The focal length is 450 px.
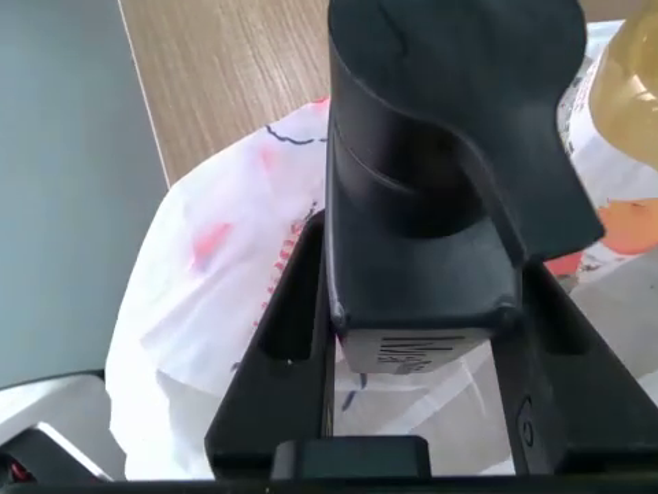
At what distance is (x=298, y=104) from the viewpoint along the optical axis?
0.272 meters

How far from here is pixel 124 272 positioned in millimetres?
970

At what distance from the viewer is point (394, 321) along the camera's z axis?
80 millimetres

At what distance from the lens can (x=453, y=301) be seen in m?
0.079

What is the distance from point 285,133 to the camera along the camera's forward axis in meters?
0.177
